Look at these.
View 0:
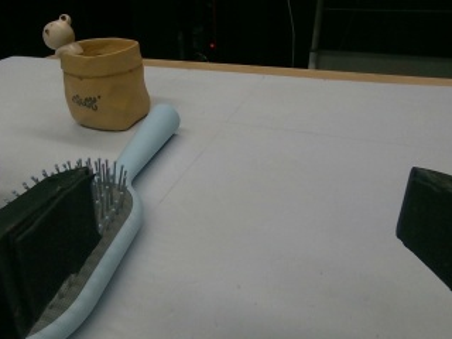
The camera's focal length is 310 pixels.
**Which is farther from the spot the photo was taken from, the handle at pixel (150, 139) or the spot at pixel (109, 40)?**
The spot at pixel (109, 40).

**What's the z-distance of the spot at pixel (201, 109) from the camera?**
34.5 cm.

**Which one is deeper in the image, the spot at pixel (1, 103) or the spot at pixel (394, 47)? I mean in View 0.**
The spot at pixel (394, 47).

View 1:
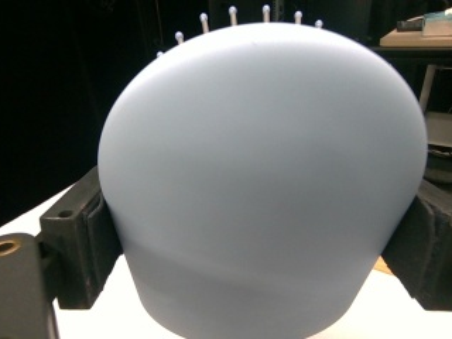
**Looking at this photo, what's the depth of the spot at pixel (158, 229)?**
7.4 cm.

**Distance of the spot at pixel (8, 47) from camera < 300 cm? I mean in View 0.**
Yes.

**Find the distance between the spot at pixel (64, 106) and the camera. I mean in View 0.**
37.4 cm.

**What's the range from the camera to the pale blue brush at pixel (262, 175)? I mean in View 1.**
6.5 cm.

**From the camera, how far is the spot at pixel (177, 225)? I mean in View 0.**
19.9 cm.

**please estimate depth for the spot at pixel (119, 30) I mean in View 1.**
125.4 cm.

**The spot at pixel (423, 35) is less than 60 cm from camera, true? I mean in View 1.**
No.

